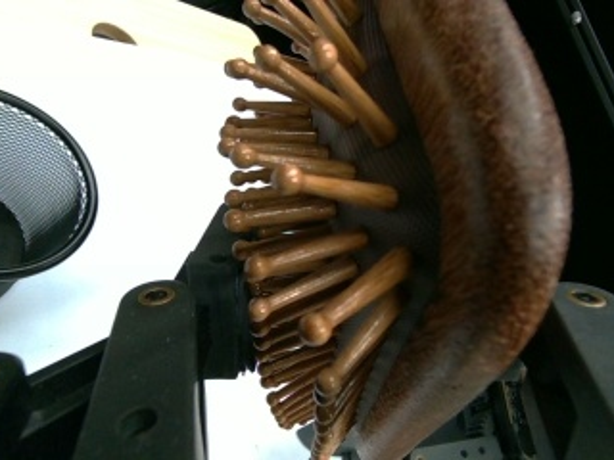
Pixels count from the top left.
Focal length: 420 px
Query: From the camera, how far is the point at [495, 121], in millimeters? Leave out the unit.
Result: 50
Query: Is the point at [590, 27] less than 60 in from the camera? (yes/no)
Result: Yes.
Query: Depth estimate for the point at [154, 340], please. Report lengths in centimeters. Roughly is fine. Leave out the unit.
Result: 7
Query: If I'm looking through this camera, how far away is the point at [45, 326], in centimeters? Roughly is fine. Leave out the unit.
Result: 26
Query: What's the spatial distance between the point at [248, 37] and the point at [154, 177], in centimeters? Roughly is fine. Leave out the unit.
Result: 32
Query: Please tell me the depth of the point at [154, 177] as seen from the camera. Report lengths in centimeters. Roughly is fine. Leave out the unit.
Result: 36
